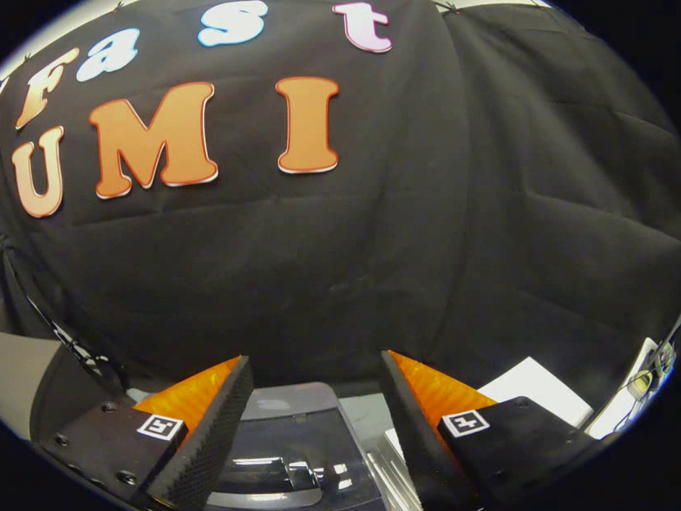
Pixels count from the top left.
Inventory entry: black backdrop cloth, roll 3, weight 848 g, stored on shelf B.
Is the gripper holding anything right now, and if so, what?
Nothing, it's open and empty.

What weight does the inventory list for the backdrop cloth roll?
The inventory lists its weight as 848 g.

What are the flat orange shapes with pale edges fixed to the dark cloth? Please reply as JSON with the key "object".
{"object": "cut-out letters"}

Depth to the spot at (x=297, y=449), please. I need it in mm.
Close to 332 mm.

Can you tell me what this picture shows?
A fisheye view past two black and orange gripper fingers toward a black cloth backdrop decorated with colourful letters, with a few items on the surface below.

